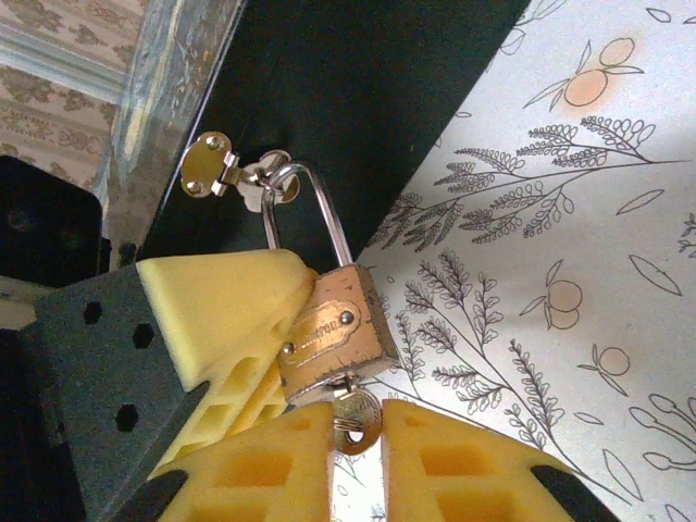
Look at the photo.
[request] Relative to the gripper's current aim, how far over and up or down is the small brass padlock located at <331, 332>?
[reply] 0.6 centimeters left and 1.4 centimeters up.
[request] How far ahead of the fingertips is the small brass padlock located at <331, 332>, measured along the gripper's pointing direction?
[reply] About 1.5 centimeters, forward only.
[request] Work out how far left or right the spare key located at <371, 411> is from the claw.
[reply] Close to 0.3 centimeters right.
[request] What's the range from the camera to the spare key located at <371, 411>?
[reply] That's 9.6 centimeters.
